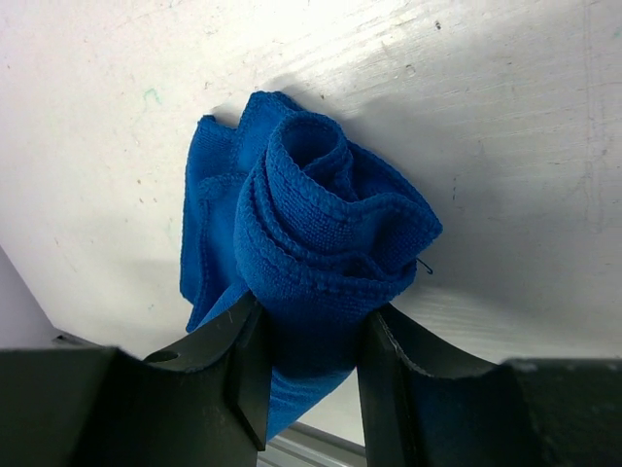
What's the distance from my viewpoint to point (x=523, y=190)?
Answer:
113 millimeters.
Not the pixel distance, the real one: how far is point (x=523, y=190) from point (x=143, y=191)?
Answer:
218 millimeters.
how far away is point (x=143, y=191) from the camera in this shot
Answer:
244 millimeters.
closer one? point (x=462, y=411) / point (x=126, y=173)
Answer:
Point (x=462, y=411).
